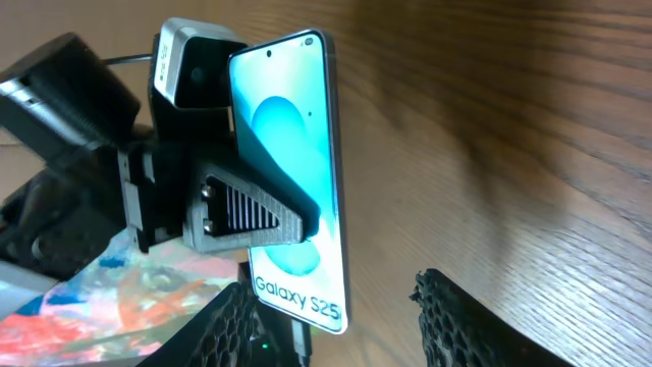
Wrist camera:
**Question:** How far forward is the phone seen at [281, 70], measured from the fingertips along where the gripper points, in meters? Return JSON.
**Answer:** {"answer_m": 0.089}

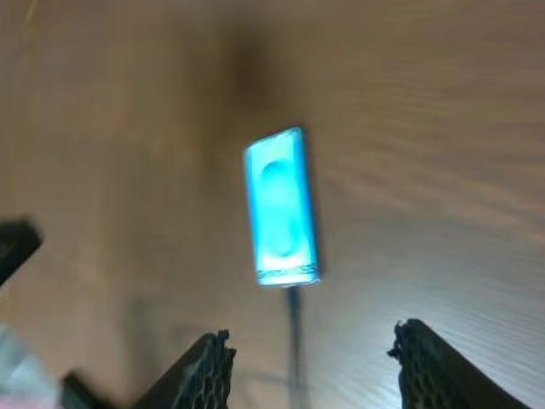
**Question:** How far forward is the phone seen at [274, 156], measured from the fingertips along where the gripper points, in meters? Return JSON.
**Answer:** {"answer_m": 0.300}

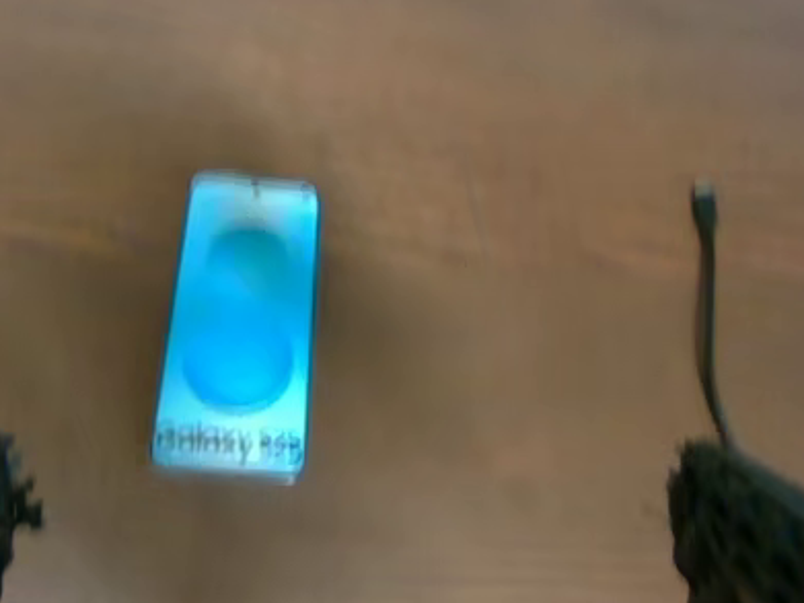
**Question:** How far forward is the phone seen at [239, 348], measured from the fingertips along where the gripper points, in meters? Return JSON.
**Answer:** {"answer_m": 0.186}

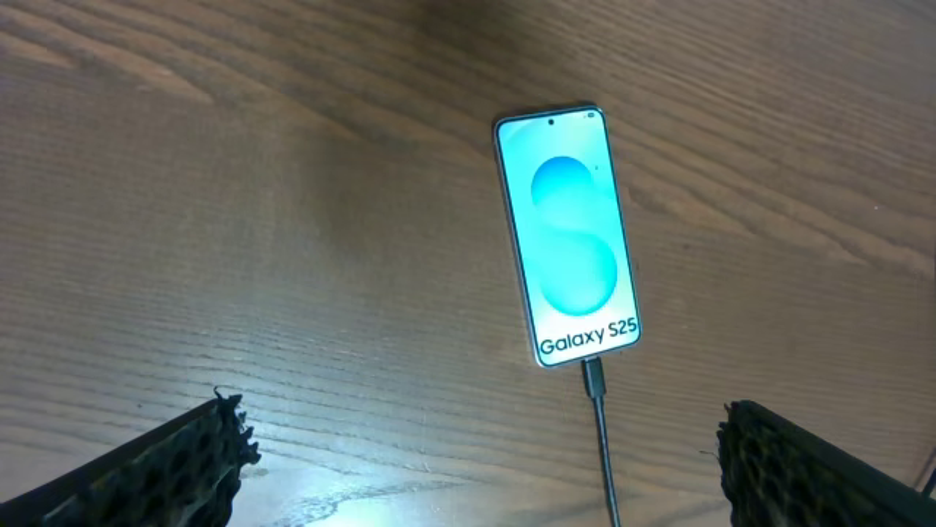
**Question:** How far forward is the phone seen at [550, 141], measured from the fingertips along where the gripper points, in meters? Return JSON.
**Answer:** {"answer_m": 0.206}

